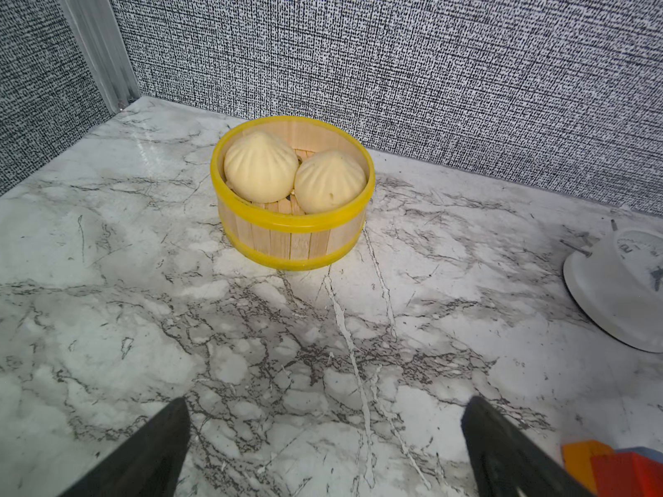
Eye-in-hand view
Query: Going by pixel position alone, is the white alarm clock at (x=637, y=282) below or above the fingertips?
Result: above
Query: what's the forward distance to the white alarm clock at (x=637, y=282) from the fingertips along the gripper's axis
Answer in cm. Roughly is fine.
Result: 15
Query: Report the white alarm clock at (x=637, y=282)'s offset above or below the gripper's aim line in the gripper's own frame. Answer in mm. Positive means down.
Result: 44
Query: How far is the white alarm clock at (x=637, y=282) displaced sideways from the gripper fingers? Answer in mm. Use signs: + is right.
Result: 283
